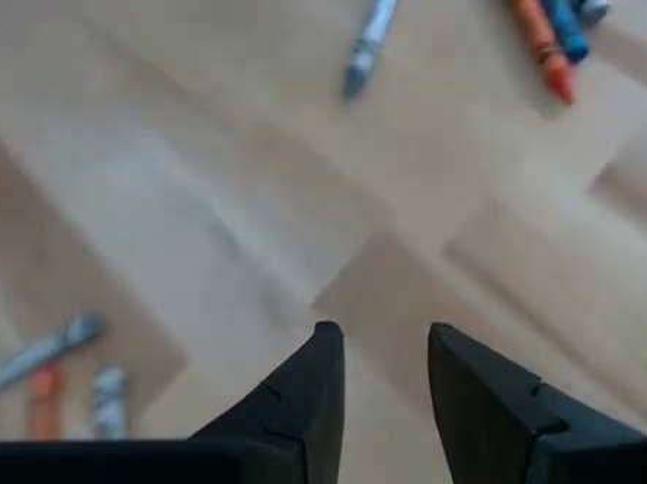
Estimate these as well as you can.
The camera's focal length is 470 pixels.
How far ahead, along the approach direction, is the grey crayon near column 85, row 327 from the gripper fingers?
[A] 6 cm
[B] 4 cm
[A] 6 cm
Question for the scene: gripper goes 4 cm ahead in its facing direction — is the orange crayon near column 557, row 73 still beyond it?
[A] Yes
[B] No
[A] Yes
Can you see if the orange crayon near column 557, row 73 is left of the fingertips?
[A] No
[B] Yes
[A] No
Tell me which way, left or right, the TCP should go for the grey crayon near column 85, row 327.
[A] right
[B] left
[B] left
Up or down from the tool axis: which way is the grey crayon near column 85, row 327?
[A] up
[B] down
[B] down
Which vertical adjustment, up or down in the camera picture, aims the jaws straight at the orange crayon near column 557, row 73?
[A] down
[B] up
[B] up
